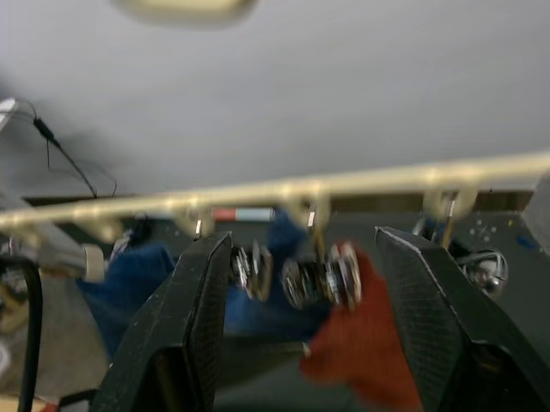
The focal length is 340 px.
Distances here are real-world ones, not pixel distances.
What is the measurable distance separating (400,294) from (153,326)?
0.202 ft

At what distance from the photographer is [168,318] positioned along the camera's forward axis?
0.065 meters

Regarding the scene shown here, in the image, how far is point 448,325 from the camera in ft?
0.216

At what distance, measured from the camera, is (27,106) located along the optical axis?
0.873m

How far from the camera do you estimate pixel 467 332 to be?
61 millimetres

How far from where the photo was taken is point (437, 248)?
8.1 cm

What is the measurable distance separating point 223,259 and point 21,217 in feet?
0.508

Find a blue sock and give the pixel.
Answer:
(129, 274)

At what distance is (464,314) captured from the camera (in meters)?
0.064

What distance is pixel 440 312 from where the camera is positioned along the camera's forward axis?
0.225 feet

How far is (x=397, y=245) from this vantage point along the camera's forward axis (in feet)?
0.310

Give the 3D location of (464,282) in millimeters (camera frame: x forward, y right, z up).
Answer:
(71, 39, -17)

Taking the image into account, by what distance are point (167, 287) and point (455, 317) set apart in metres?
0.058

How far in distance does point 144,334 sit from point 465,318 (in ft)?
0.198

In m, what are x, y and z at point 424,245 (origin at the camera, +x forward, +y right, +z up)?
(0.083, 0.036, -0.011)
